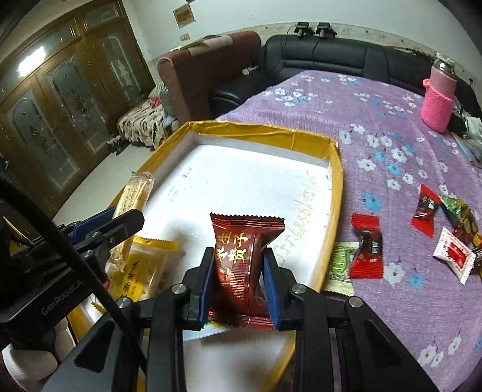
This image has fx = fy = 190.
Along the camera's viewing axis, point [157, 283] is 0.147 metres out.
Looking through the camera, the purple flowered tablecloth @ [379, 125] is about 0.266 metres away.
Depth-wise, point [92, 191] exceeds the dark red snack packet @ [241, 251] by 1.635 metres.
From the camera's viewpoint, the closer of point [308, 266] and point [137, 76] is point [308, 266].
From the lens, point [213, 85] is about 1.174 metres away.
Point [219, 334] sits 0.124 metres from the camera.
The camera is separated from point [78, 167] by 1.917 metres.
